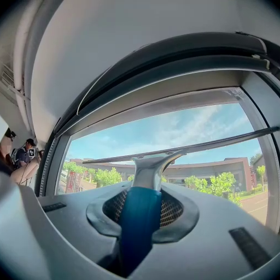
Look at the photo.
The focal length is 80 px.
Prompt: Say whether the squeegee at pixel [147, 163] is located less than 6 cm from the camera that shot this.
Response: No

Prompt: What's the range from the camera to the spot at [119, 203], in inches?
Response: Close to 2.7 in.

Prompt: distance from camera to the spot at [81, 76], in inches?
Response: I'd estimate 7.7 in.

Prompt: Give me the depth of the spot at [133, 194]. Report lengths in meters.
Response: It's roughly 0.072 m from the lens.

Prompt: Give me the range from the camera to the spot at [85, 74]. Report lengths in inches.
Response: That's 7.5 in.

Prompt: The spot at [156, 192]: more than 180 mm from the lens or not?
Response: No

